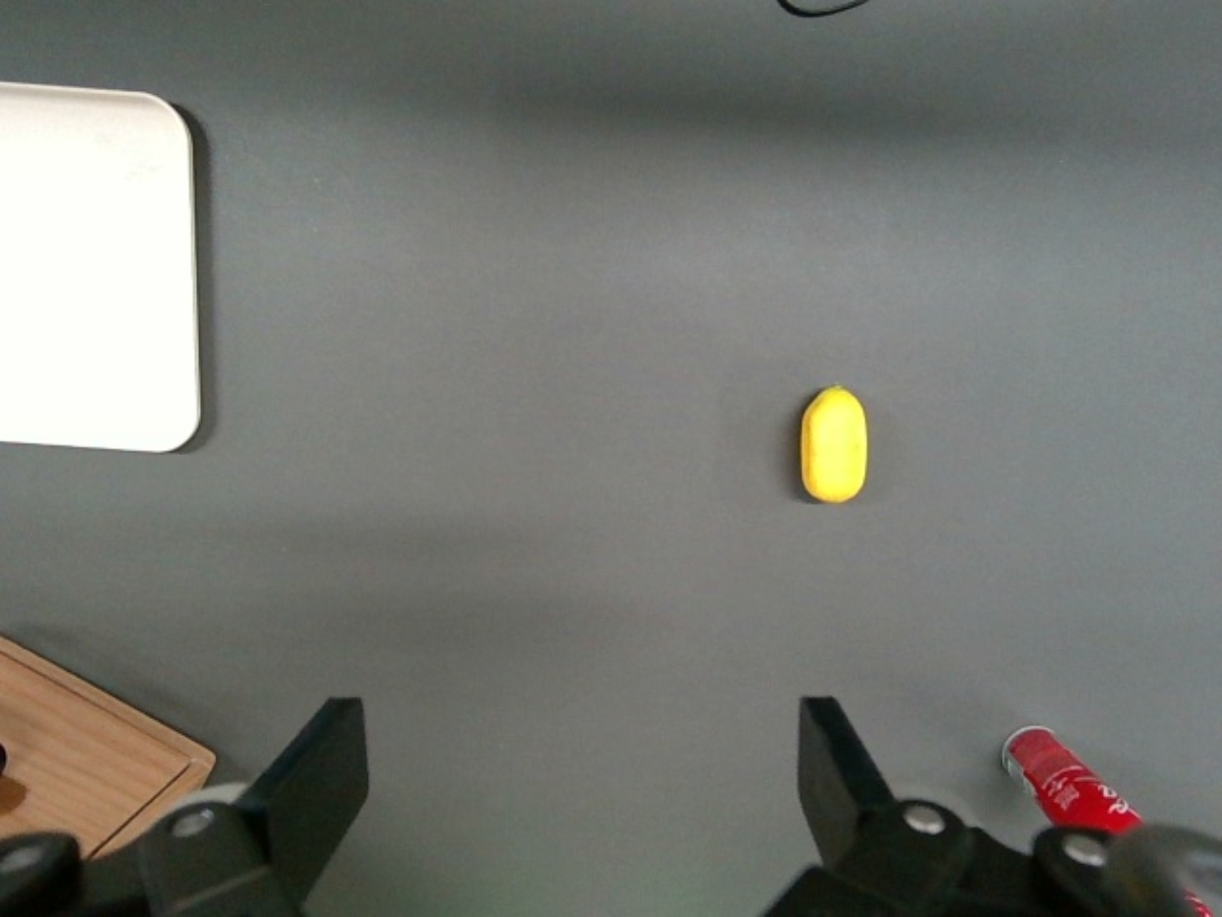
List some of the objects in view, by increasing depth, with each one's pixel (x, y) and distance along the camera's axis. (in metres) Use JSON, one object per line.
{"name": "yellow oval object", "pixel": [833, 436], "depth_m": 0.535}
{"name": "red soda can", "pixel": [1068, 789], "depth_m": 0.549}
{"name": "wooden box", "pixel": [83, 763], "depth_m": 0.560}
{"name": "white rectangular tray", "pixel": [100, 325], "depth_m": 0.569}

